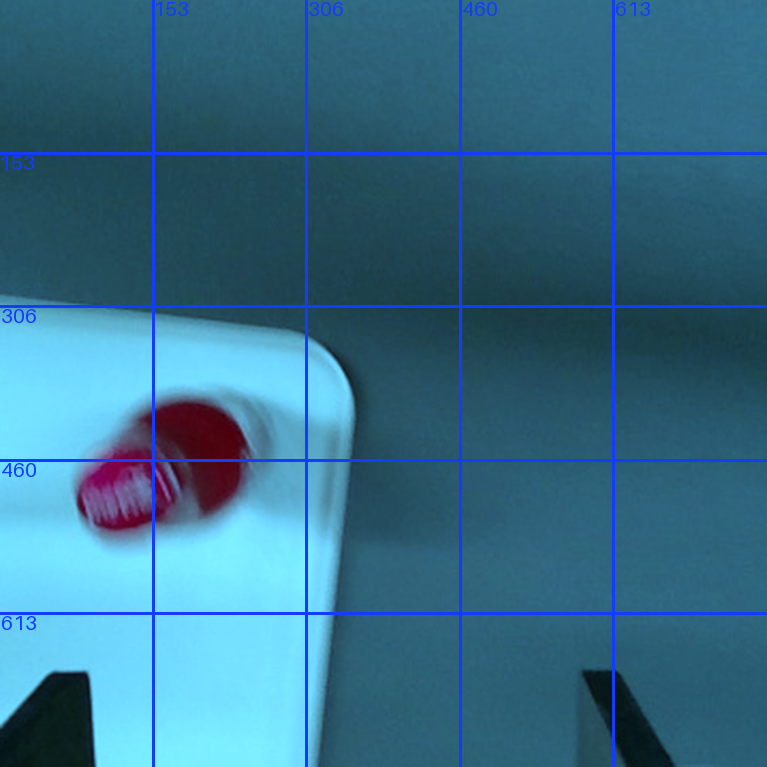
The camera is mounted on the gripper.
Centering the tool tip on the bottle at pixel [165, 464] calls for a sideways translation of 69 millimetres to the left.
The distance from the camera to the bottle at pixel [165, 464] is 302 millimetres.
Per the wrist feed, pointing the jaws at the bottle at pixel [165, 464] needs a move up.
